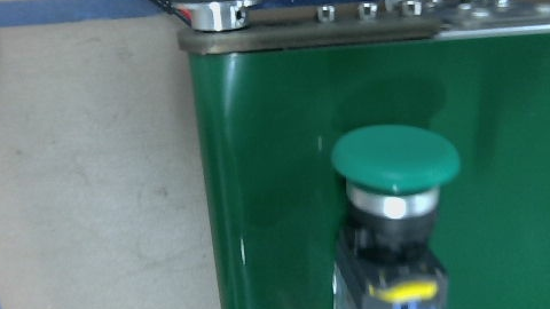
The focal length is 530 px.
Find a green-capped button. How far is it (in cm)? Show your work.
Location: (399, 160)
Endpoints: (332, 159), (458, 159)
Size in pixels = 458 − 332 = 126 px
True size ≈ 4.2 cm
Distance = focal length × true size ÷ size in pixels = 530 × 4.2 ÷ 126 = 17.7 cm
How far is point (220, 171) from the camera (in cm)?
17.6
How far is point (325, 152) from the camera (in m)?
0.18
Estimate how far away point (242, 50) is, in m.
0.16
